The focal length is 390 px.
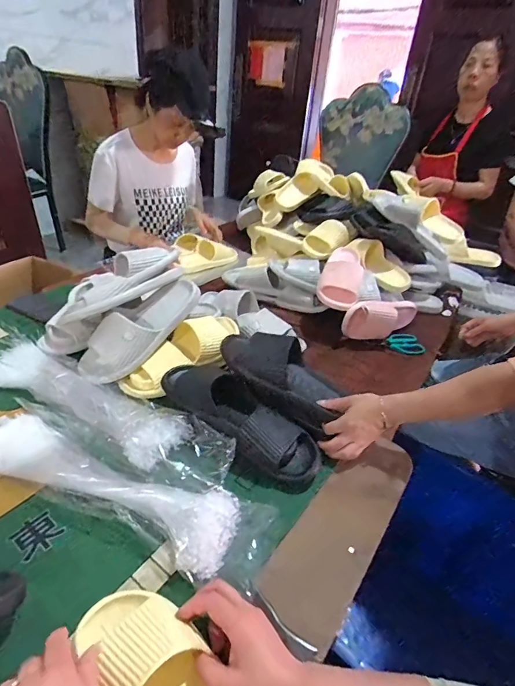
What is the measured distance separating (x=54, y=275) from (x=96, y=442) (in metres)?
1.084

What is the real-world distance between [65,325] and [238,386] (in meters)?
0.428

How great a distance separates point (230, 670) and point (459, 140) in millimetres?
1882

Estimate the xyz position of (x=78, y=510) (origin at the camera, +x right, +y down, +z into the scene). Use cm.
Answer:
(-25.4, 23.9, 55.5)

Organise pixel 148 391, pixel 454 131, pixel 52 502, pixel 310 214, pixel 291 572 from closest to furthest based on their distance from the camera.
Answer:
pixel 52 502
pixel 291 572
pixel 148 391
pixel 310 214
pixel 454 131

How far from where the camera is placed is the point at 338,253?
3.587 feet

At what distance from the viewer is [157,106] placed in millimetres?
1199

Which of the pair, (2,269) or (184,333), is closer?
(184,333)

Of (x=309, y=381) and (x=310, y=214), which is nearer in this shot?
(x=309, y=381)

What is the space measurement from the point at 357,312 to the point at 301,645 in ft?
2.267

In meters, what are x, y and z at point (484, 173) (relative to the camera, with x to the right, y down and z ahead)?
(1.023, -0.763, 1.755)

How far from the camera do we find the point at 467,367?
1.117 metres

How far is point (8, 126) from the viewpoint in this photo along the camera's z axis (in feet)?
6.784

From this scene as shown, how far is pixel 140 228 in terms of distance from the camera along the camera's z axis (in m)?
1.389

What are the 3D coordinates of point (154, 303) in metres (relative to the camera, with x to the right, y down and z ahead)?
(-0.219, -0.083, 0.827)

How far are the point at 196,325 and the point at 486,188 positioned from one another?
1806 millimetres

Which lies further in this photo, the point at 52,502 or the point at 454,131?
the point at 454,131

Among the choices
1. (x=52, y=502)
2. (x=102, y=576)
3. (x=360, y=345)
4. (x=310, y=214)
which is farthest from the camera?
(x=310, y=214)

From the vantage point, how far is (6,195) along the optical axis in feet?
7.302

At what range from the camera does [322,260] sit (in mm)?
1137

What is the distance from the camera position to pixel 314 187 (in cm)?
133.3

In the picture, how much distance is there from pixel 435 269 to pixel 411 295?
0.423 ft

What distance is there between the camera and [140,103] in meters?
1.210
